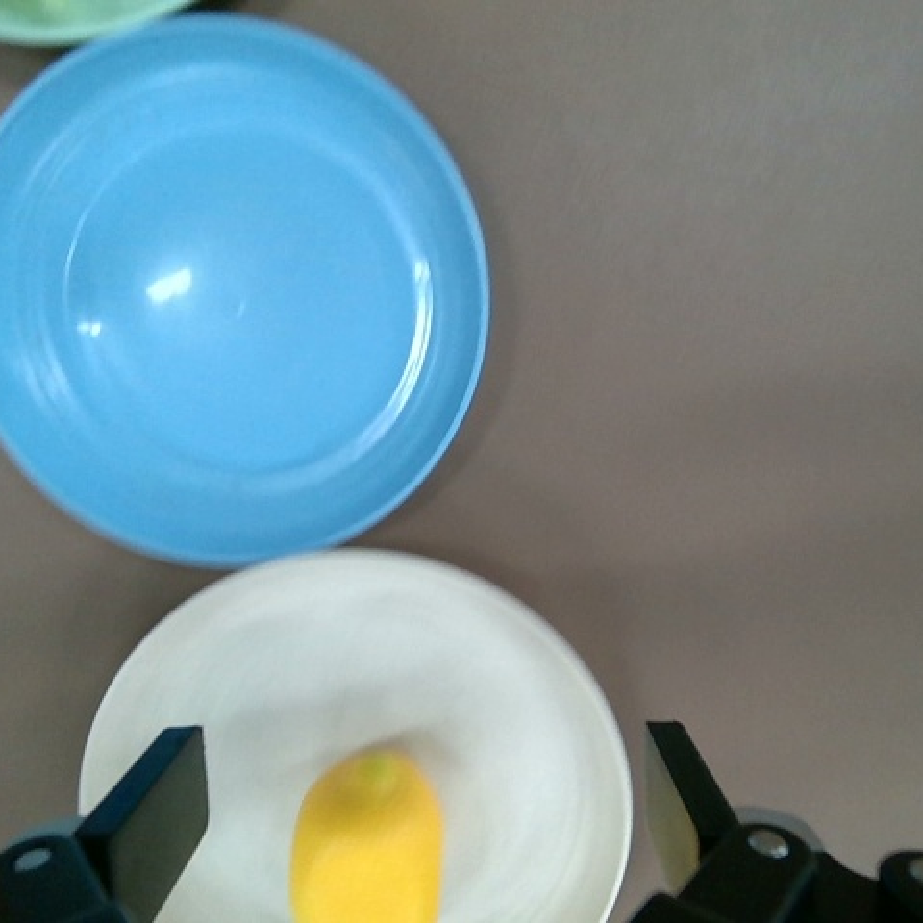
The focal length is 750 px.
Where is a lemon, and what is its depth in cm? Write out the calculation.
Position in the image: (366, 847)
Opposite edges: (295, 835), (443, 835)
Size in pixels = 443 - 295 = 148 px
Physical size: about 5.5 cm
Depth = focal length * physical size / size in pixels = 750 * 5.5 / 148 = 27.9 cm
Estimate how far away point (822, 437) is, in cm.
30.9
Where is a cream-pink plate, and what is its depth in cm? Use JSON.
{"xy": [489, 673], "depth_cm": 30.5}
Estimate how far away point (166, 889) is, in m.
0.129
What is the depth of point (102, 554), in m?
0.310
